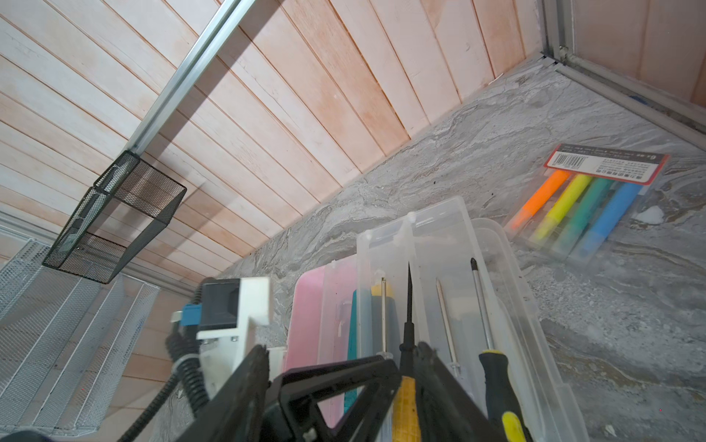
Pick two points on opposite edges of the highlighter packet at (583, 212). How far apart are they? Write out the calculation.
Physical span ≈ 13.8 cm
Opposite edges: (579, 265), (589, 146)
Span in the image = √((589 − 579)² + (265 − 146)²) = 119 px
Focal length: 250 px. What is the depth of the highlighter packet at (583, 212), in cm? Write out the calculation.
Distance = focal length × physical span ÷ span in the image = 250 × 13.8 ÷ 119 = 29.0 cm
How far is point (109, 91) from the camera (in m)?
0.482
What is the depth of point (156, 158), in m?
0.585
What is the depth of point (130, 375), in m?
0.716
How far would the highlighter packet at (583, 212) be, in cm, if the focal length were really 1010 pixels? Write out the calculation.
Distance = focal length × physical span ÷ span in the image = 1010 × 13.8 ÷ 119 = 117.1 cm
